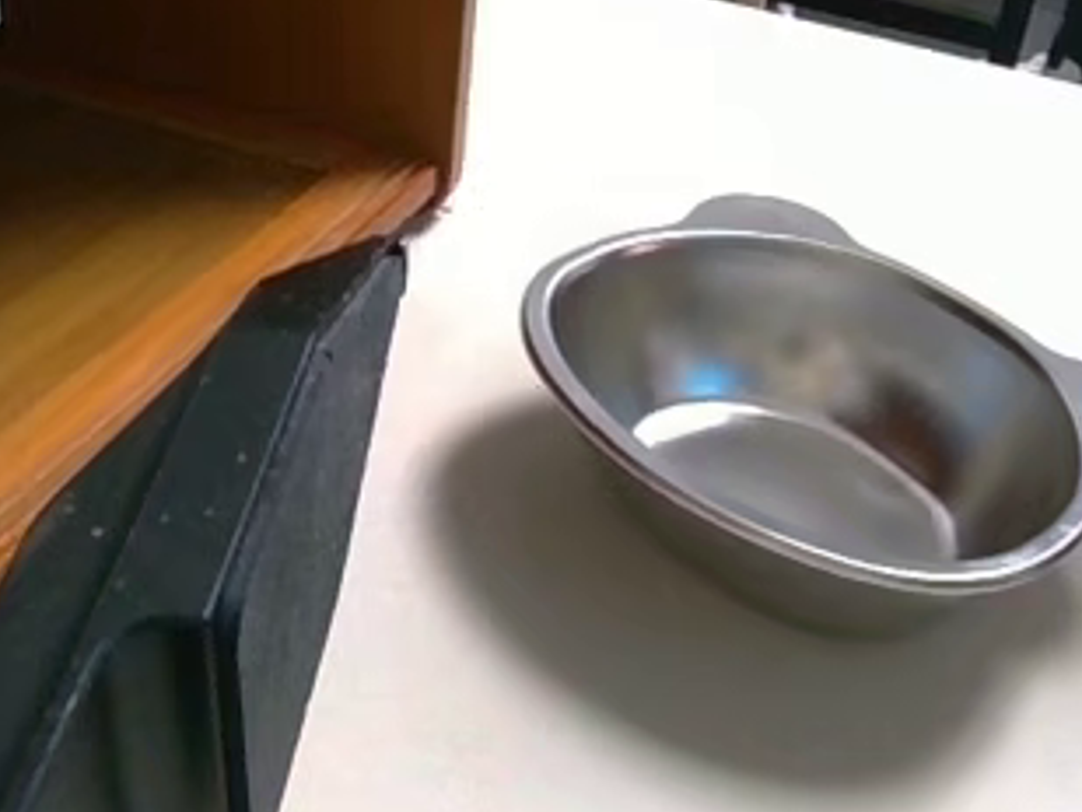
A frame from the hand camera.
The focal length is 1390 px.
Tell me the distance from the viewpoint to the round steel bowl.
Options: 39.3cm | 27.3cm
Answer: 39.3cm
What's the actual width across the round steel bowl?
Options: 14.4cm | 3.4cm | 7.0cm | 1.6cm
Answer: 14.4cm
